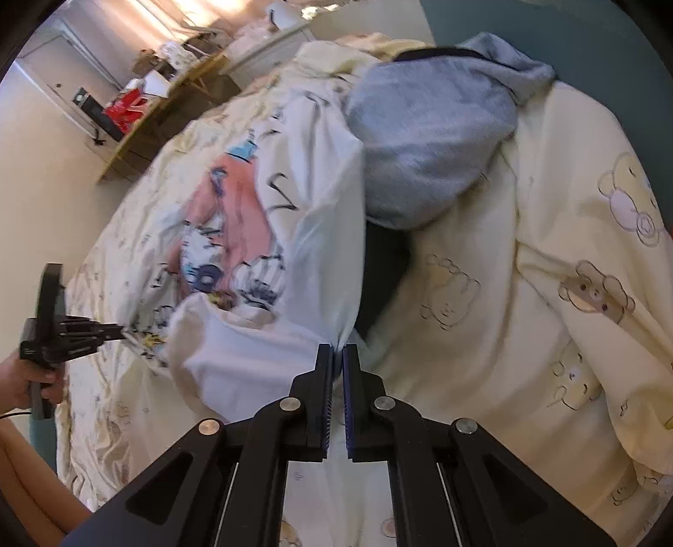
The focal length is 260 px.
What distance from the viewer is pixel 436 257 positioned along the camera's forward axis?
7.35 inches

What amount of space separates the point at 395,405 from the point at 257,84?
103.2cm

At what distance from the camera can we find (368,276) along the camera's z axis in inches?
7.30

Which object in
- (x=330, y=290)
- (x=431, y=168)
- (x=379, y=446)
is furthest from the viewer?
(x=431, y=168)

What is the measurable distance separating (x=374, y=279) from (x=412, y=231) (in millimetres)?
52

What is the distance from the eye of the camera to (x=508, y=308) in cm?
14.0

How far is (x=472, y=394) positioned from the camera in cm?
13.4

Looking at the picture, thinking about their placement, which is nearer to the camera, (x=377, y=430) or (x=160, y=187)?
(x=377, y=430)

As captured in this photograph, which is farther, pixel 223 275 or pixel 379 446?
pixel 223 275

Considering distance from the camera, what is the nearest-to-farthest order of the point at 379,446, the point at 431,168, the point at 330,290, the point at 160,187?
the point at 379,446, the point at 330,290, the point at 431,168, the point at 160,187

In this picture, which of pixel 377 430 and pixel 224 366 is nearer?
pixel 377 430

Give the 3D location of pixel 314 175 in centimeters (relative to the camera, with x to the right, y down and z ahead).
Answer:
(-1.8, -7.9, 20.2)

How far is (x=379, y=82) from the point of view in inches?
8.24

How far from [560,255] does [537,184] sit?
0.05 m

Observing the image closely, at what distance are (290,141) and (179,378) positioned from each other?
23.5 centimetres

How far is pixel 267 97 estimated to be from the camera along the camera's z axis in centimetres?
55.4

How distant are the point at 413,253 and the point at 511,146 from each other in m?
0.14

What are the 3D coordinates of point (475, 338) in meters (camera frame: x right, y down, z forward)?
(0.088, 0.040, 0.147)

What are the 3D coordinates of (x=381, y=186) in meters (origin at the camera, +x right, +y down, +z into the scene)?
(0.033, -0.064, 0.184)

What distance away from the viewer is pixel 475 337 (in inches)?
5.81

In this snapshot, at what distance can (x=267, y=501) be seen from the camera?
3.8 centimetres

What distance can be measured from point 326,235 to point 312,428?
0.279ft

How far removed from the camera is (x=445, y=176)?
173mm
